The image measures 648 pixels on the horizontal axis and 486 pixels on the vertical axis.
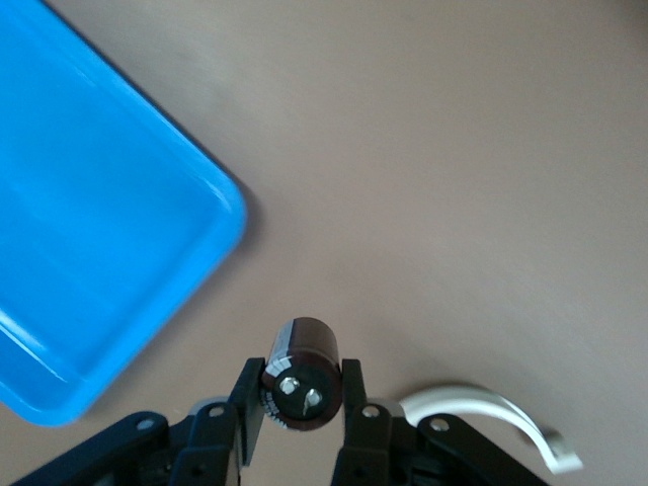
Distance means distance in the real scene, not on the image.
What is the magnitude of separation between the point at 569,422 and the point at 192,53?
0.436m

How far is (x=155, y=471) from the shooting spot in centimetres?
10.5

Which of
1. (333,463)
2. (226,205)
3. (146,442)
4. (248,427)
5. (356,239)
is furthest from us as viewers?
(333,463)

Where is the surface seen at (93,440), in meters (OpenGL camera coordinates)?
(-0.061, -0.051, -0.102)

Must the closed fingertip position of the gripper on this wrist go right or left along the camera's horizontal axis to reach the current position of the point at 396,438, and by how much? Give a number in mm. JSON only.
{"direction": "right", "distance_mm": 30}

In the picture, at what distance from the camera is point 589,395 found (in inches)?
13.03

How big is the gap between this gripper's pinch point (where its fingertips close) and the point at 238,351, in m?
0.187

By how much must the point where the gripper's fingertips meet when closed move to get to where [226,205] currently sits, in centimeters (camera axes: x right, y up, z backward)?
(-6.4, 9.3, -12.4)

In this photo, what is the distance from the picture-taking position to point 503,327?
1.066ft

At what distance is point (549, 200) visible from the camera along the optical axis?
30.8 centimetres

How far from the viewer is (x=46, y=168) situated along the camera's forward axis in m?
0.318

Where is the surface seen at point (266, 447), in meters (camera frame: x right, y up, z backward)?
(-0.054, -0.179, -0.350)

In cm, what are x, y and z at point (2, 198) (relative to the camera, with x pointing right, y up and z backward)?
(-27.0, 4.0, -32.3)

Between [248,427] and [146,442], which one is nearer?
[146,442]

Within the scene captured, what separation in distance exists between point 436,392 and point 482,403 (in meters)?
0.036

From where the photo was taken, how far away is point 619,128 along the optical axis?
0.976 ft

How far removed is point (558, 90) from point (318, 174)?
19.3 cm

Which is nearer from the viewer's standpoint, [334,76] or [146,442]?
[146,442]

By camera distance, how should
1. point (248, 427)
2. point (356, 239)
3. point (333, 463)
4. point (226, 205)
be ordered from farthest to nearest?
point (333, 463) > point (356, 239) > point (226, 205) > point (248, 427)

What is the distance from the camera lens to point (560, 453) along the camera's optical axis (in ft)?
1.034

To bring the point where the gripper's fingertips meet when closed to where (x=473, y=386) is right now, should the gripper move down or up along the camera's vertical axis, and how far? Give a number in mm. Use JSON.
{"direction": "down", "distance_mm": 57}

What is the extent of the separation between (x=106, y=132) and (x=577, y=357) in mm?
429

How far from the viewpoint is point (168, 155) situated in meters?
0.312

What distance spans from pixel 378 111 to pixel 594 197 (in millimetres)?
184

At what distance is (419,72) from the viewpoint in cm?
29.8

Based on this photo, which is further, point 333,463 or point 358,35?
point 333,463

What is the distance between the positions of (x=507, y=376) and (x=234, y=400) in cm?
28.1
